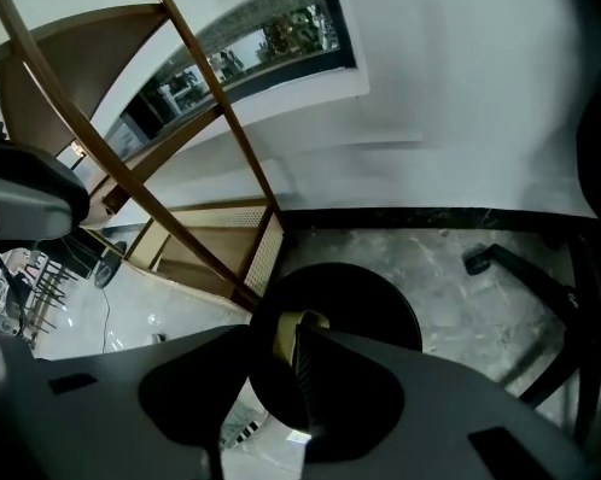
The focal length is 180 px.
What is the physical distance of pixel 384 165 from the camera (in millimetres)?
361

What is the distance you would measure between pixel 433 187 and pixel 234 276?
47.5 centimetres

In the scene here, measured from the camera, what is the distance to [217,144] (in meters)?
0.375

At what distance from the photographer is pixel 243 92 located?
1.588ft

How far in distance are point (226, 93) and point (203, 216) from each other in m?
0.464

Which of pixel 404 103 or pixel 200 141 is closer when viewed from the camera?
pixel 404 103

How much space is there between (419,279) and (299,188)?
0.398 m

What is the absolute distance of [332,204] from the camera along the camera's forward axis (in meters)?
0.497

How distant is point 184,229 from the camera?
213mm

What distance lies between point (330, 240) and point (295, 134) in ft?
1.123

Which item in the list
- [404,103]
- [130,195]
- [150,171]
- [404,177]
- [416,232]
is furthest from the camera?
[416,232]

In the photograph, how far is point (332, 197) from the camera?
1.553 feet

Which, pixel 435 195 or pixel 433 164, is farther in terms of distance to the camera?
pixel 435 195

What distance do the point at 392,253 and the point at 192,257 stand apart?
732 millimetres

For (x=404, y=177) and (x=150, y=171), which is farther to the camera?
(x=404, y=177)

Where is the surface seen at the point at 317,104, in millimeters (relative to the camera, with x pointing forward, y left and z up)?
(274, -37, 233)

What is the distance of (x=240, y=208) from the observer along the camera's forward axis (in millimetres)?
541

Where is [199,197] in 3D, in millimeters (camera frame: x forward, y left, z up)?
(577, 357, 155)

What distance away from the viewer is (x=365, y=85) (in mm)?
243

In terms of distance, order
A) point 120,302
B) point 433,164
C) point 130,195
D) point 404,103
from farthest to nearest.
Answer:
point 120,302 > point 433,164 > point 404,103 > point 130,195

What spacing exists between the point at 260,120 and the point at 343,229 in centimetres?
40.1

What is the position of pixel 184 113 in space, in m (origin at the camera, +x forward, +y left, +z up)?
(0.571, 0.470, 0.536)

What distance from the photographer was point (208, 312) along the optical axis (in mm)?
545
